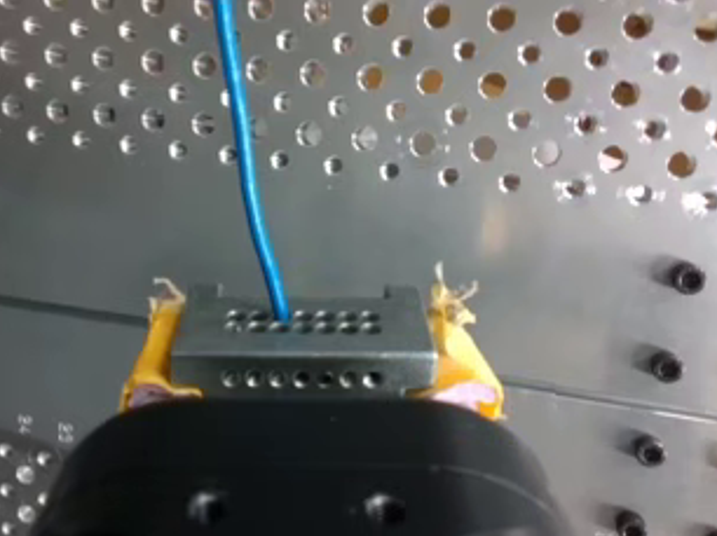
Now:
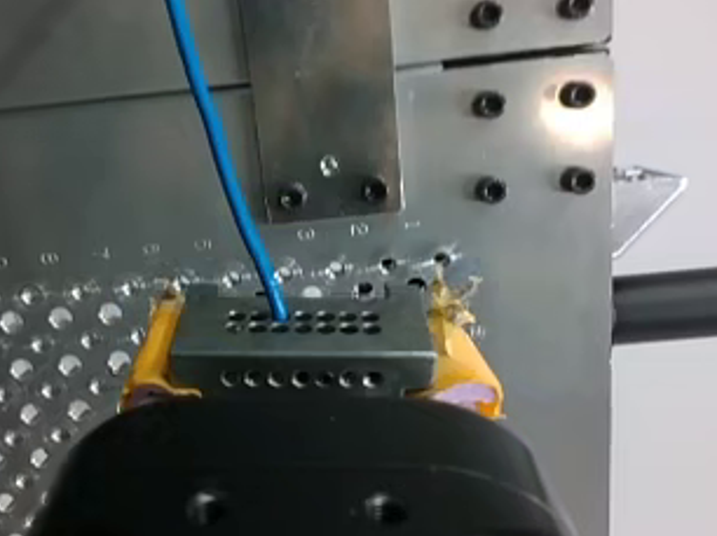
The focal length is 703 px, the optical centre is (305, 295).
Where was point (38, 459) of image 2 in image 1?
out of view
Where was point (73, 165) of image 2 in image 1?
out of view
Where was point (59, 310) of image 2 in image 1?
out of view
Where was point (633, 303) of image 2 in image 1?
out of view
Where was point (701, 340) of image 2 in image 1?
out of view
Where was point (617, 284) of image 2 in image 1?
out of view
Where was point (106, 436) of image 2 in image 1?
on the gripper
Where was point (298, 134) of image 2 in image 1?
out of view
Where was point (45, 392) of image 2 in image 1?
out of view
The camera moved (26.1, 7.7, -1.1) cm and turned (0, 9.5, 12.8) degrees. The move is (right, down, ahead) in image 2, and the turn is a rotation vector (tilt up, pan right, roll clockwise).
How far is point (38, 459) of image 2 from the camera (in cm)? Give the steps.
Match in image 1: out of view, so can't triangulate
Depth by eye ≈ 29.8 cm
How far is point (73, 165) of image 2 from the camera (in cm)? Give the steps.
Match in image 1: out of view, so can't triangulate
Depth by eye ≈ 26.6 cm
